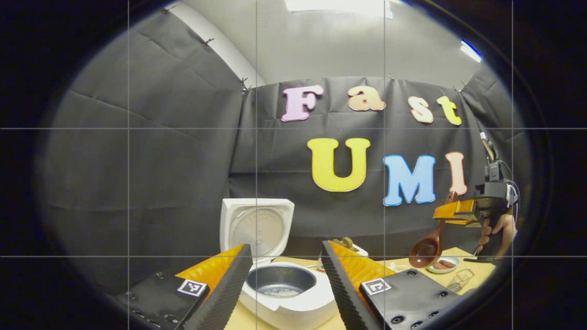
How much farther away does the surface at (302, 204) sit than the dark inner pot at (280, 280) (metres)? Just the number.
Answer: 0.44
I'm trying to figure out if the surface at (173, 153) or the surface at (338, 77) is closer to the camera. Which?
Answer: surface at (173, 153)
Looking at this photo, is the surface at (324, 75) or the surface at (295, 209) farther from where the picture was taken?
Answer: surface at (324, 75)
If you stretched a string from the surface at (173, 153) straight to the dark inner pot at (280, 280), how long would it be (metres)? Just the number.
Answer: 0.82
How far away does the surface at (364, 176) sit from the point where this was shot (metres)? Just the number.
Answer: 0.87
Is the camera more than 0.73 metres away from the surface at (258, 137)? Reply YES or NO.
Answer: YES
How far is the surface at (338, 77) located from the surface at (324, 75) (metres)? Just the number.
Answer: 1.62
